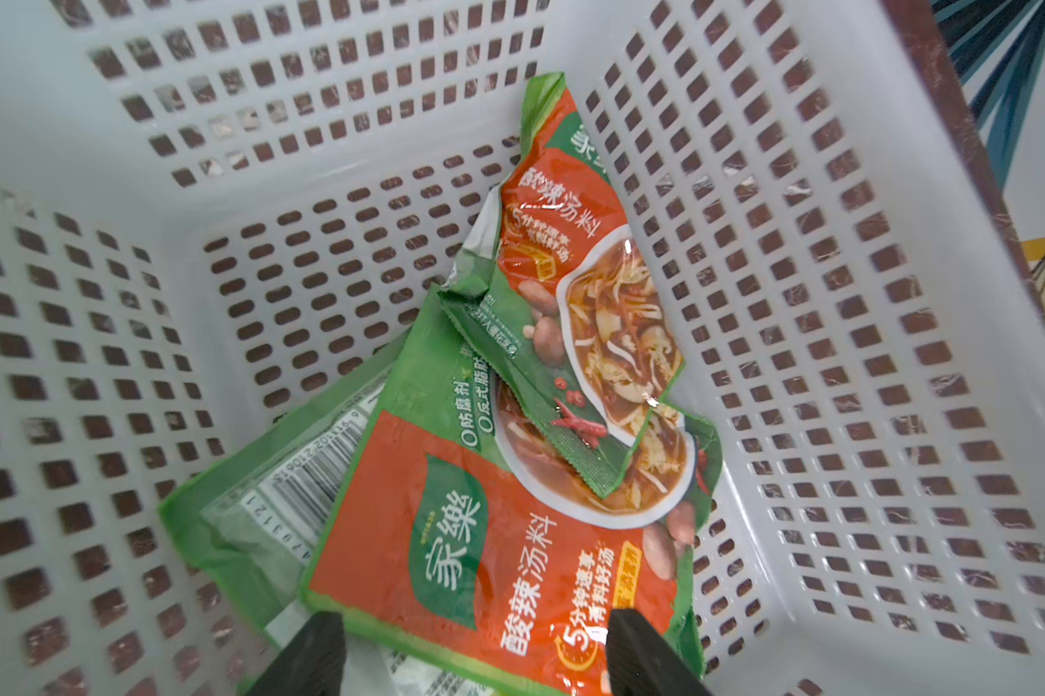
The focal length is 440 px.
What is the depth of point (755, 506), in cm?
20.5
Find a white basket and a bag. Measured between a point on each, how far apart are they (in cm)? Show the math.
White basket: at (897, 602), depth ≈ 16.8 cm
Bag: at (477, 561), depth ≈ 14.7 cm
Difference in the image plane ≈ 16.4 cm
Depth difference = 16.8 - 14.7 = 2.1 cm
Straight-line distance = √(difference in the image plane² + depth difference²) = √(16.4² + 2.1²) = 16.5 cm
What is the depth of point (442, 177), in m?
0.205
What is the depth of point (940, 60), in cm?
28.8
